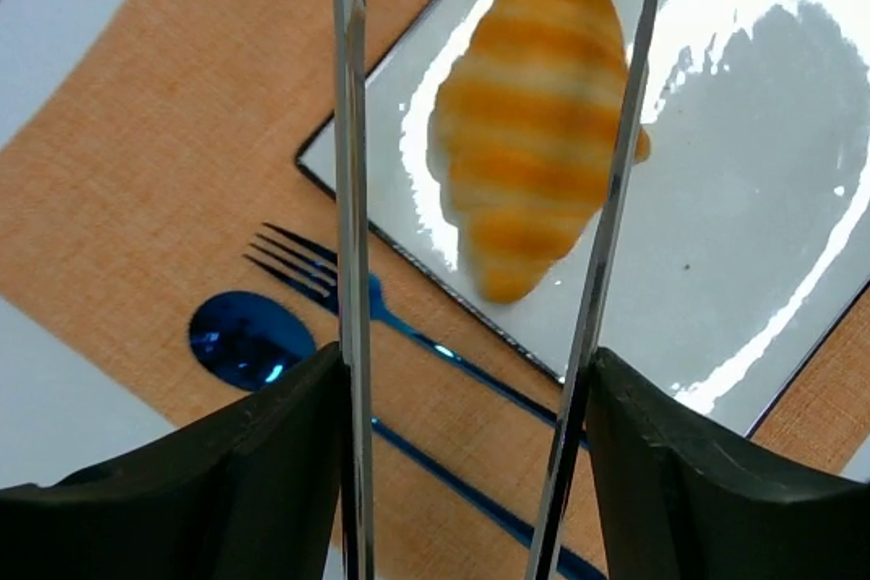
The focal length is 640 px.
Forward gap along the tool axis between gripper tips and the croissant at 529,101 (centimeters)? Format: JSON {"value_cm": 11.1}
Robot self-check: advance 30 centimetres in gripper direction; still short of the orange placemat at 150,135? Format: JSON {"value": false}
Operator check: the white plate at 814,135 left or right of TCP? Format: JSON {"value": "right"}
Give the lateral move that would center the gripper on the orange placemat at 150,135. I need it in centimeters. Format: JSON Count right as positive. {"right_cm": -13.9}
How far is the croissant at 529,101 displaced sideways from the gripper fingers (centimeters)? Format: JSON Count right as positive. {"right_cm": 2.0}
